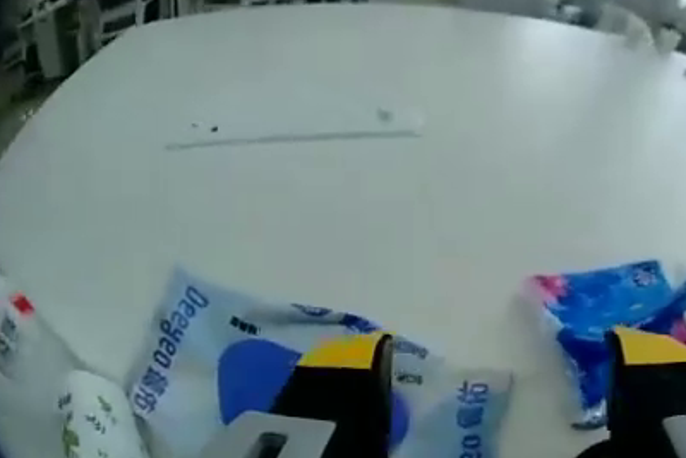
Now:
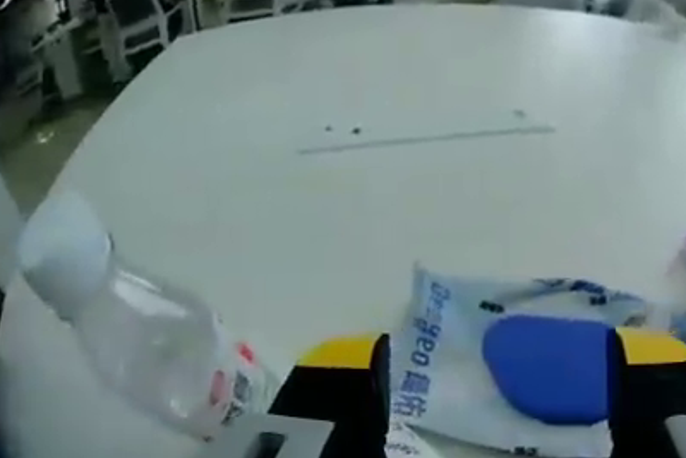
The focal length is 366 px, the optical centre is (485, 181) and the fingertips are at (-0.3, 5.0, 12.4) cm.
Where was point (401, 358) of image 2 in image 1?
[145, 355]
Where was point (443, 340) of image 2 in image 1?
[184, 347]
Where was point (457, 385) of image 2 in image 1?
[189, 394]
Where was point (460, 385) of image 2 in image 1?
[192, 395]
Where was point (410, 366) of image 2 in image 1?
[152, 363]
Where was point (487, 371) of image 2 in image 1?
[216, 388]
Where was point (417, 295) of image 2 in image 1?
[168, 297]
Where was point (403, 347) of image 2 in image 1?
[148, 345]
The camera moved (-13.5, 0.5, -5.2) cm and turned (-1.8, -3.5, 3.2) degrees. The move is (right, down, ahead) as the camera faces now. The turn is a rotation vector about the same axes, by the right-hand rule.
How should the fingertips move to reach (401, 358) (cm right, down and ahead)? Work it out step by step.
Same point in image 1: (145, 355)
Lens distortion: too large to triangulate
Depth ≈ 18.7 cm
Right of the camera ≈ -4.8 cm
Down from the camera ≈ 10.1 cm
From the fingertips = (right, down, depth) - fingertips = (-4.8, 10.1, 18.7) - (-0.3, 5.0, 12.4) = (-4.5, 5.1, 6.3) cm
Between the fingers? no
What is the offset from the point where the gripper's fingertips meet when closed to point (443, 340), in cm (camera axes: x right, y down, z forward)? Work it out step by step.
Same point in image 1: (184, 347)
Lens distortion: too large to triangulate
Depth ≈ 20.5 cm
Right of the camera ≈ -2.6 cm
Down from the camera ≈ 9.6 cm
From the fingertips = (right, down, depth) - fingertips = (-2.6, 9.6, 20.5) - (-0.3, 5.0, 12.4) = (-2.3, 4.6, 8.1) cm
Between the fingers? no
